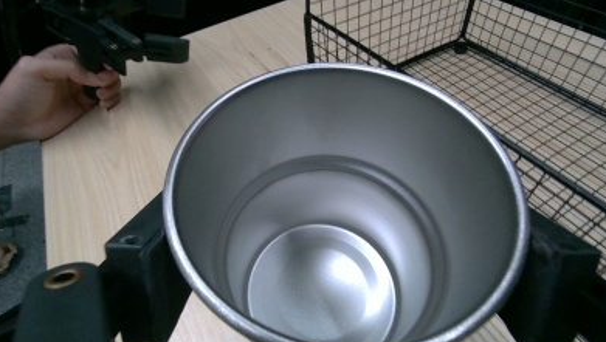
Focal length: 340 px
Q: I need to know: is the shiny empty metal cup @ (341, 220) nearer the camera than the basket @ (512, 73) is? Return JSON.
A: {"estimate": true}
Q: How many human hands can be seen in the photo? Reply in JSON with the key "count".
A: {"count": 1}
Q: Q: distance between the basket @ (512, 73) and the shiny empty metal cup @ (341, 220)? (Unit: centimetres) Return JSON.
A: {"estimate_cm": 34.0}
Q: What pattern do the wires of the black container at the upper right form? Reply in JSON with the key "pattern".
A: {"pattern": "grid"}
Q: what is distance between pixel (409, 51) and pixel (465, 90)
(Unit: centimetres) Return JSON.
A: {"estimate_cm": 9.3}
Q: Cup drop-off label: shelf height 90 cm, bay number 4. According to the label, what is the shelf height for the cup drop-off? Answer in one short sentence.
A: The shelf height is 90 cm.
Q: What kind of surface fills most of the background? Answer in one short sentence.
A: It is a light wood-grain tabletop.
